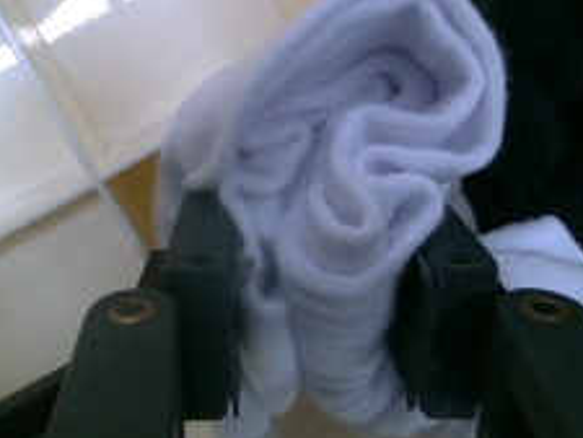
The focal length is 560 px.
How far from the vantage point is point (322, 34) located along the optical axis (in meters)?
0.072

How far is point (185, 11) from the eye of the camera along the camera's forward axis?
13.0 cm

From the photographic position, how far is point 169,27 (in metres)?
0.130

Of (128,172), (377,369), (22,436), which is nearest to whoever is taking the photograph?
(22,436)

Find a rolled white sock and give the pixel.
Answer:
(366,133)

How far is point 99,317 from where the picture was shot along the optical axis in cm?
6.7

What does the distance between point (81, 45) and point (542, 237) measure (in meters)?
0.104

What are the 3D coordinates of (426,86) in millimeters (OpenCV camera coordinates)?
(19, -18, 78)

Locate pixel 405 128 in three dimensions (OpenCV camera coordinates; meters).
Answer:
(0.015, -0.012, 0.077)

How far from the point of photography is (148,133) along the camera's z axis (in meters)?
0.131

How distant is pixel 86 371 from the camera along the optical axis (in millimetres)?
59

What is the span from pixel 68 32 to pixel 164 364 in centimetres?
9.3

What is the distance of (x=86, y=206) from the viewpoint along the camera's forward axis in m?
0.133

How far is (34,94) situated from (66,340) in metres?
0.061

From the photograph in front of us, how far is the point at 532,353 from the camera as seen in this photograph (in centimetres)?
6.4

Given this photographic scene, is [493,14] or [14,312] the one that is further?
[14,312]

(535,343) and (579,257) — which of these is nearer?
(535,343)
